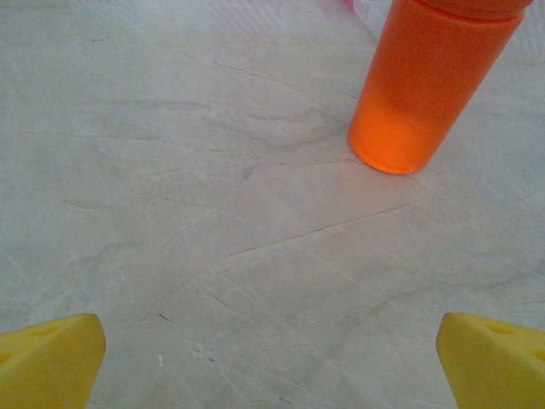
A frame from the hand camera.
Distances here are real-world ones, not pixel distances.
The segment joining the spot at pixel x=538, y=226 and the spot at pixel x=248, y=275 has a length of 16.2 cm.
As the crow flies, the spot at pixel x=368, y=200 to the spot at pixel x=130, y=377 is 14.1 cm.
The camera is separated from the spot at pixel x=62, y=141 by 19.6 cm.
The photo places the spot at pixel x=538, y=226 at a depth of 18.3 cm.
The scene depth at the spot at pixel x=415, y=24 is 13.4 cm.
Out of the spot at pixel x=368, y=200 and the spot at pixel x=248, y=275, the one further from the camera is the spot at pixel x=368, y=200.
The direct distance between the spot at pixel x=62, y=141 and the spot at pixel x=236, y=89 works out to 11.5 cm.
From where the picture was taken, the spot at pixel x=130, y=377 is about 12.8 cm away.
